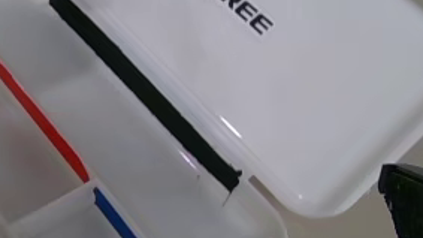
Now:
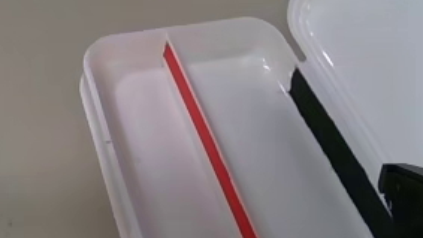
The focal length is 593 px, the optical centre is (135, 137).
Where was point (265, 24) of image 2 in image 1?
out of view
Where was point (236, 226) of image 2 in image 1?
[28, 115]
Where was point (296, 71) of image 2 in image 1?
out of view
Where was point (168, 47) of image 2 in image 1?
out of view
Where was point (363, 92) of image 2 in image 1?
out of view
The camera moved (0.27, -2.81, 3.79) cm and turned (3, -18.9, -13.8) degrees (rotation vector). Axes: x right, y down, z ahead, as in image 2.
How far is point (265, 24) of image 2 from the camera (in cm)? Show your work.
In image 1: out of view, so can't triangulate
Depth ≈ 24.9 cm
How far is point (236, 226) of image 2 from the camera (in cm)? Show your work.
In image 1: (28, 115)
Lens distortion: small
Corrected for the turn = (28, 115) rotated by (-3, 18.9, 13.8) degrees = (228, 145)
Parallax in y = 145 - 226 = -81 px
Pixels from centre = 145 - 137 = 8 px
Depth = (focal length * move down - pixels from centre * move ahead) / parallax = (593 * (-2.81) - 8 * 3.79) / (-81) = (-1666.33 - 30.32) / (-81) = -1696.65 / (-81) = 20.9 cm
